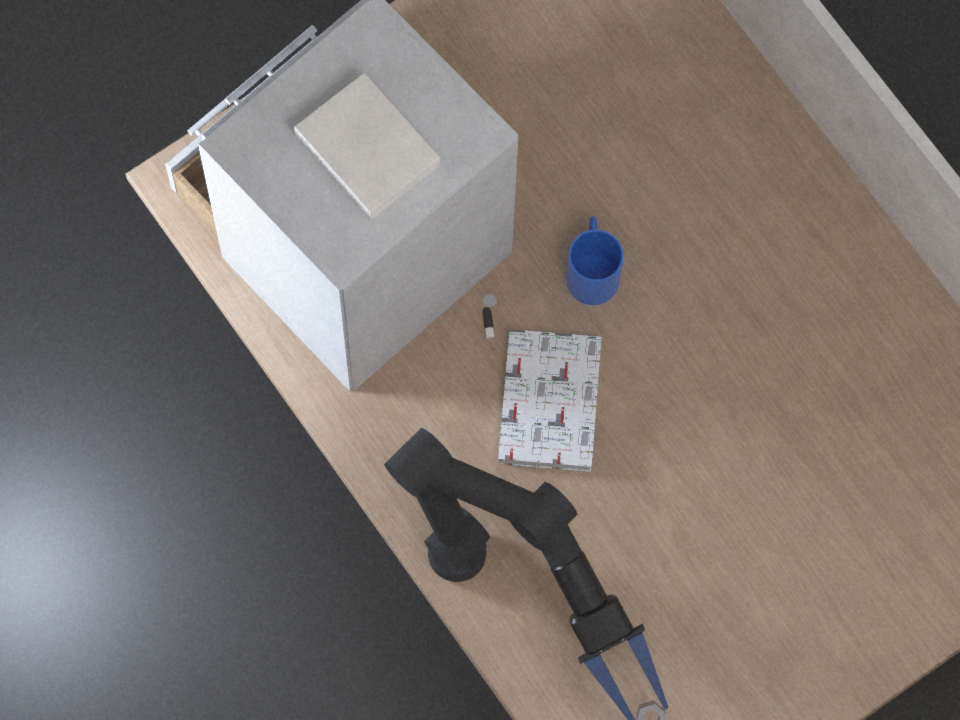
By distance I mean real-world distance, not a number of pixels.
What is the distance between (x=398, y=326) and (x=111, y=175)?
101.6 centimetres

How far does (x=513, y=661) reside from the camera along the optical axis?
4.715 meters

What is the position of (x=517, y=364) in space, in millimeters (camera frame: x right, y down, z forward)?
(56, 7, 4817)

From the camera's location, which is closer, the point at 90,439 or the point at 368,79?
the point at 368,79

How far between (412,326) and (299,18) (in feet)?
3.423

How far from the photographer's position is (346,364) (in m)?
4.704

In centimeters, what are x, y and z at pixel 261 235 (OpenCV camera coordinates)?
(-30.8, -17.5, 453.0)

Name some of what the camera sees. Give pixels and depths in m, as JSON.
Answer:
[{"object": "mug", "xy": [594, 266], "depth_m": 4.890}, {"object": "box", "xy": [367, 146], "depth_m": 4.396}]

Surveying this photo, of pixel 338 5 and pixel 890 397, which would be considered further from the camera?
pixel 338 5

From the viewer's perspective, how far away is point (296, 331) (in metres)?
4.837

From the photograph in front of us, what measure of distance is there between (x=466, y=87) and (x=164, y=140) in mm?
1249

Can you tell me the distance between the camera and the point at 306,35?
14.903 feet

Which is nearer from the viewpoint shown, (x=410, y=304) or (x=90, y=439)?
(x=410, y=304)

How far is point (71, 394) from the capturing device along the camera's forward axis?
545.3 cm

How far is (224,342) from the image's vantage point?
548.2cm

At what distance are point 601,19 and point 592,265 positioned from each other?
0.406 meters

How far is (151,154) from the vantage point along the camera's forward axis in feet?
18.310

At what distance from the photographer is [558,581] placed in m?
4.510
